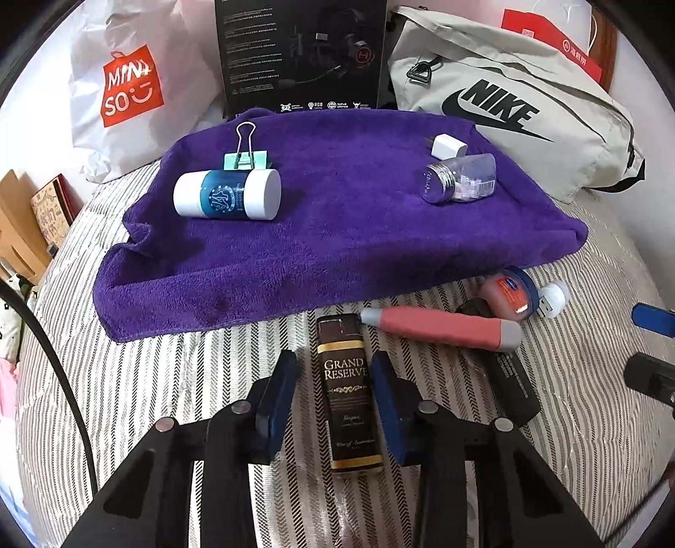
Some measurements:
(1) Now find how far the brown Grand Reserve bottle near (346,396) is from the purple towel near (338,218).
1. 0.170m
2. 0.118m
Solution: 2.
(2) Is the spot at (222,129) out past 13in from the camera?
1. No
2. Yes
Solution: 1.
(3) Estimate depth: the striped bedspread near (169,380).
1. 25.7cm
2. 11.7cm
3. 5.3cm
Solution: 2.
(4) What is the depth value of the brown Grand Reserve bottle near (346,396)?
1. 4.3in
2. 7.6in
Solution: 1.
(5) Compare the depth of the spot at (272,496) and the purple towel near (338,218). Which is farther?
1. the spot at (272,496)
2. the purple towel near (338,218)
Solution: 2.
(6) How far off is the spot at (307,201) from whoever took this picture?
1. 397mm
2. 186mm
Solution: 2.
